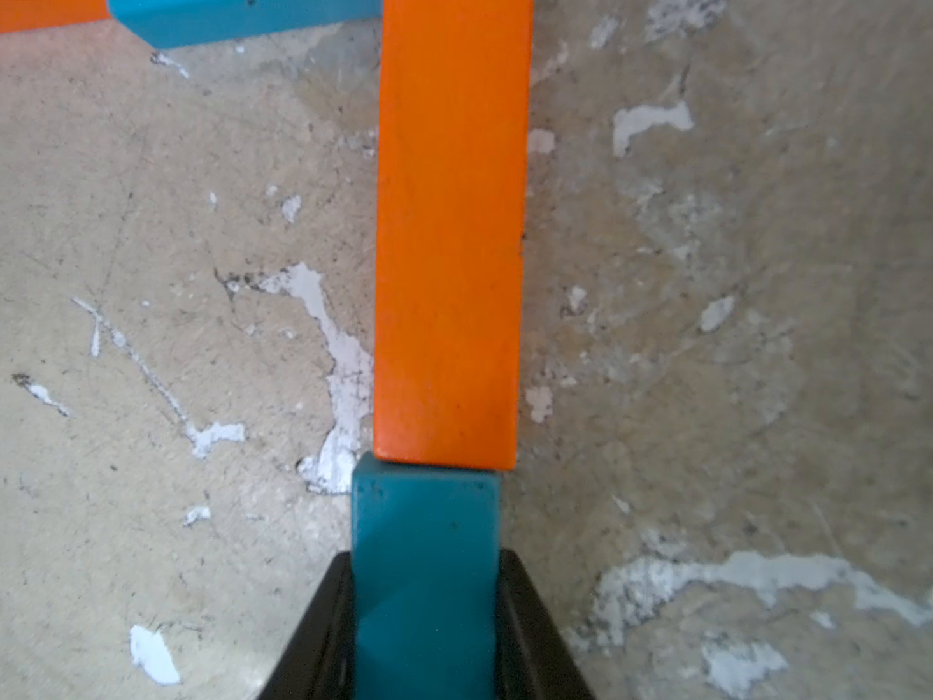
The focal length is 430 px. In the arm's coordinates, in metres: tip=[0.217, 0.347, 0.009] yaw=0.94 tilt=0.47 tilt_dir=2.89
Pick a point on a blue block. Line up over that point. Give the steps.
Blue block: pixel (425, 512)
Going straight down, the gripper lands at: (422, 577)
Error right in the image ≈ 0.002 m
Error up in the image ≈ 0.018 m
Image right, in the arm's axes = (cos(yaw), sin(yaw)) = (cos(0.94), sin(0.94)) = (0.590, 0.808)
Image up, in the arm's axes = (-sin(yaw), cos(yaw)) = (-0.808, 0.590)
Move = error right × image right + error up × image up = 0.002 × (0.590, 0.808) + 0.018 × (-0.808, 0.590) = (-0.013, 0.012) m
Goal = tip + move = (0.217, 0.347) + (-0.013, 0.012) = (0.204, 0.359) m
Distance to move = √((-0.013)² + 0.012²) = 0.018 m
Lined up before the move (within 0.02 m)? 0.018 < 0.02, so yes
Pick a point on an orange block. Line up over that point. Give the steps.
Orange block: pixel (459, 12)
Going straight down, the gripper lands at: (422, 577)
Error right in the image ≈ 0.008 m
Error up in the image ≈ 0.106 m
Image right, in the arm's axes = (cos(yaw), sin(yaw)) = (cos(0.94), sin(0.94)) = (0.590, 0.808)
Image up, in the arm's axes = (-sin(yaw), cos(yaw)) = (-0.808, 0.590)
Move = error right × image right + error up × image up = 0.008 × (0.590, 0.808) + 0.106 × (-0.808, 0.590) = (-0.081, 0.069) m
Goal = tip + move = (0.217, 0.347) + (-0.081, 0.069) = (0.136, 0.416) m
Distance to move = √((-0.081)² + 0.069²) = 0.106 m
Lined up before the move (within 0.02 m)? 0.106 ≥ 0.02, so no
